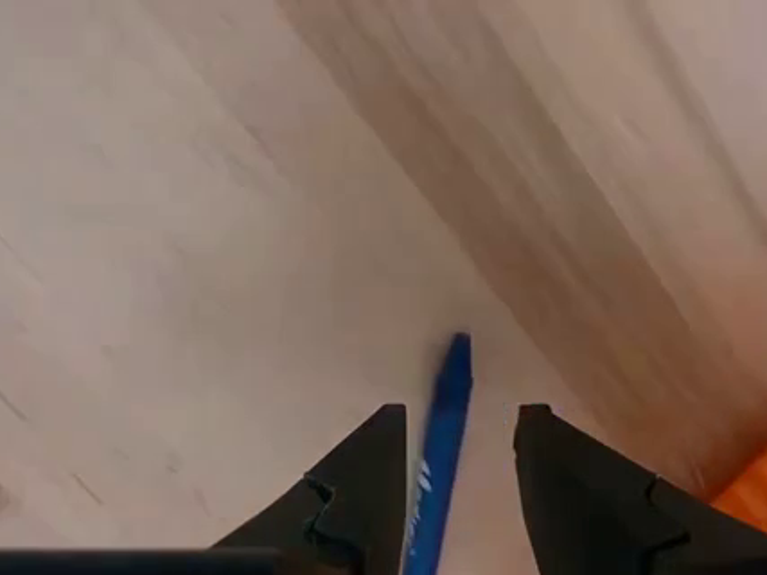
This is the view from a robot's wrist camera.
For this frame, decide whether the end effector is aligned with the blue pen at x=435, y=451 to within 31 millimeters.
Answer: Yep
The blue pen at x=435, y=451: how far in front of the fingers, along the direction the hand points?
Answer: ~12 millimeters
